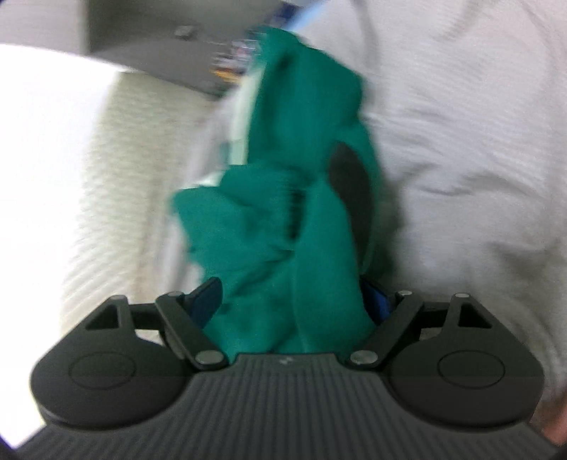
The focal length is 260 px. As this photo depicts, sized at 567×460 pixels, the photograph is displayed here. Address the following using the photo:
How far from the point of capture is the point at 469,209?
123 mm

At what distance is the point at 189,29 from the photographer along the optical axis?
1053 mm

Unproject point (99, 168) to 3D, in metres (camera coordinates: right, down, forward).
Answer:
(-0.759, -0.209, 0.848)

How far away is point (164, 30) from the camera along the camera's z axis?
101.5 centimetres

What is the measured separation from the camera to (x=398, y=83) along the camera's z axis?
0.189m

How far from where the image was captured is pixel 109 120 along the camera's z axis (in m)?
0.869

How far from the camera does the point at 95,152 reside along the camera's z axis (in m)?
0.841

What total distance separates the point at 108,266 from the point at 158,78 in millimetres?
881

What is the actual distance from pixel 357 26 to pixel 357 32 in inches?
0.45

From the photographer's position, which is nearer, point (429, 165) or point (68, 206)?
point (429, 165)

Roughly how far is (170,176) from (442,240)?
1.056 metres

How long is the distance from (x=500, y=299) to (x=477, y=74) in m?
0.151

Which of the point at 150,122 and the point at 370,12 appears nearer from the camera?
the point at 370,12

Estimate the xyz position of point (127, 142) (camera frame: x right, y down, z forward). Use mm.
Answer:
(-658, -321, 907)

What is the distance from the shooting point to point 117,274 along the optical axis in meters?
0.871

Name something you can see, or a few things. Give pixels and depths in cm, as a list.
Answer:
- grey bedspread (461, 142): 13.7 cm
- quilted cream cover (124, 177): 90.1 cm

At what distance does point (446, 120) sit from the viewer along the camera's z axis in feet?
0.488
